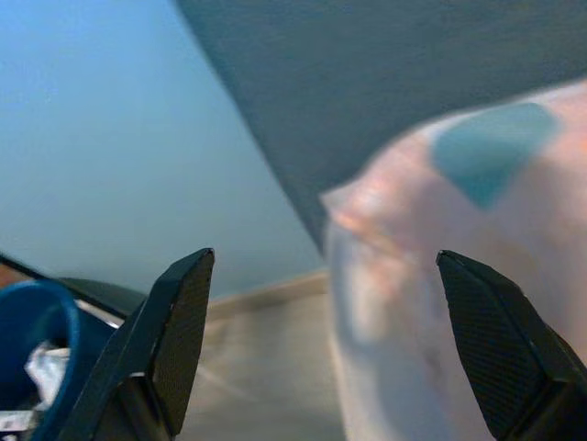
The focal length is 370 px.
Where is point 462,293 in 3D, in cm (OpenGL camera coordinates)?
(4.2, -1.9, -9.2)

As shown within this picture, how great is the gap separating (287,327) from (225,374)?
18.7 cm

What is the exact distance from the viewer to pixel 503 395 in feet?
0.25

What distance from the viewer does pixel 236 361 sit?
2.798ft

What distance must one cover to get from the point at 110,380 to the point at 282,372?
0.83m

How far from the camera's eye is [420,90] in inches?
10.59

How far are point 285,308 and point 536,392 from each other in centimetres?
74.9

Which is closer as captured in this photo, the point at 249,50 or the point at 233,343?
the point at 249,50

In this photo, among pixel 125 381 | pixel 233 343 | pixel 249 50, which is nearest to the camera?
pixel 125 381

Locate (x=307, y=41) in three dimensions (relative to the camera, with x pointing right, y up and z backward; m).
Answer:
(0.009, 0.114, -0.244)

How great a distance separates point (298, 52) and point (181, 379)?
22.4 cm

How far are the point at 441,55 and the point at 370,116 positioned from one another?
0.202 feet

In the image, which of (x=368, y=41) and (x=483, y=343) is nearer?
(x=483, y=343)

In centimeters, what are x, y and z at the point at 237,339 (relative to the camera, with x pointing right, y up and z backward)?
(-12.5, -27.3, -83.1)

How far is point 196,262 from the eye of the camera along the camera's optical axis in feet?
0.32

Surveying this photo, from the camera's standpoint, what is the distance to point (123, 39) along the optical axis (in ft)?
1.05

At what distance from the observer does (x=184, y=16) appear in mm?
231

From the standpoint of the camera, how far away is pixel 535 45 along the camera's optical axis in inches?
9.87

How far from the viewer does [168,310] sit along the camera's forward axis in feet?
0.25

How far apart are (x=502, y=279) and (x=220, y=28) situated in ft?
0.72

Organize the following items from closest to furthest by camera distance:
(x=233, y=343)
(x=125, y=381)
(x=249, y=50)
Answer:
1. (x=125, y=381)
2. (x=249, y=50)
3. (x=233, y=343)

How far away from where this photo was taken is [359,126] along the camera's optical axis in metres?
0.29

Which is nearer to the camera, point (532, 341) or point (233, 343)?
point (532, 341)
